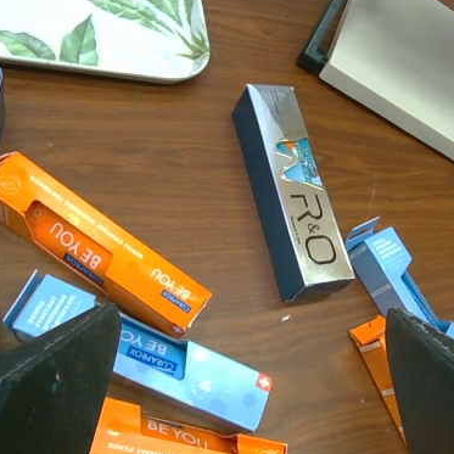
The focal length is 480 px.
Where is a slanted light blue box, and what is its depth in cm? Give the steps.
Pixel: (381, 259)
Opposite edges: (377, 307), (415, 283)
Size in the image = sqrt((415 - 377)^2 + (307 - 283)^2) = 45 px
Real size: about 3.9 cm
Depth = focal length * real size / size in the image = 480 * 3.9 / 45 = 41.6 cm
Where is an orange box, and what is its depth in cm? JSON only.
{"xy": [135, 441], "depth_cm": 26.4}
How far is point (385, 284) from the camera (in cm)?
40.0
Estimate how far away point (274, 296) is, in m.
0.381
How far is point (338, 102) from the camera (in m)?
0.509
